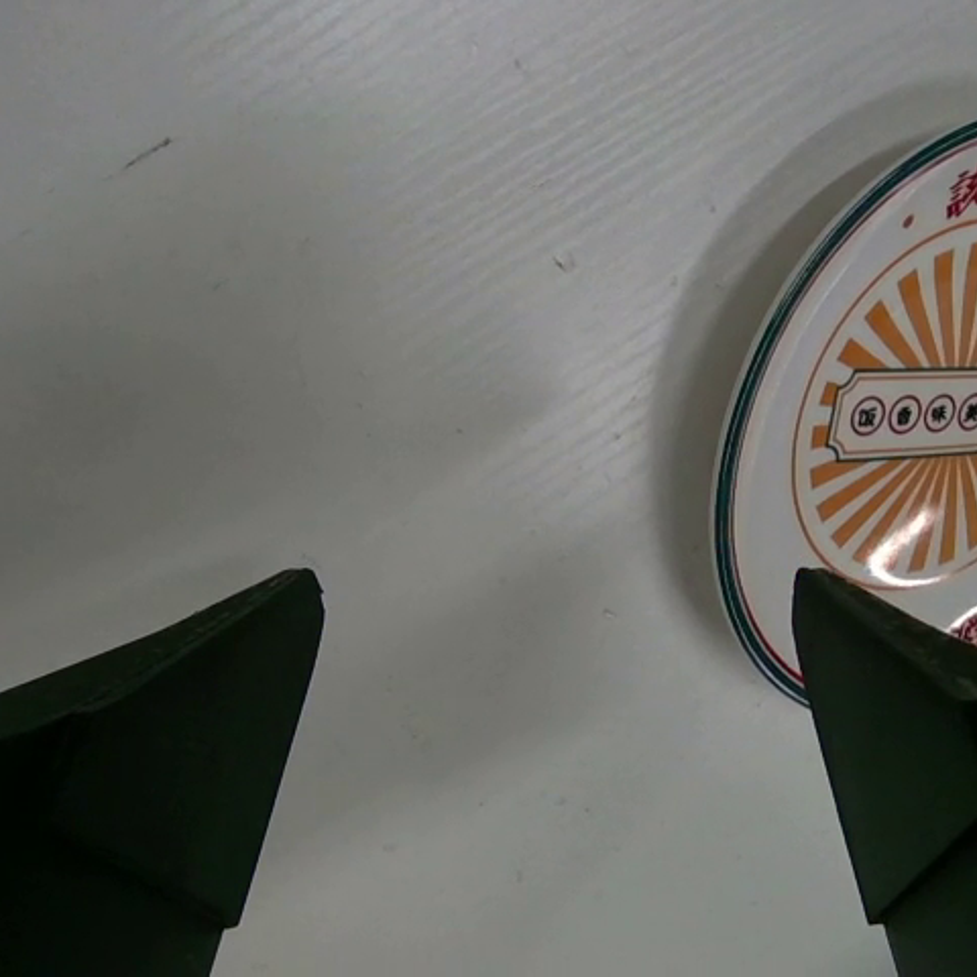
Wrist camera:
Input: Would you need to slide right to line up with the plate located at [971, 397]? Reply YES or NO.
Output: YES
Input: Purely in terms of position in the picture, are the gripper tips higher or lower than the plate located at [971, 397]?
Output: lower
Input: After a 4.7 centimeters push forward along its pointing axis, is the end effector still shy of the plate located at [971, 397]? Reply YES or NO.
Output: YES
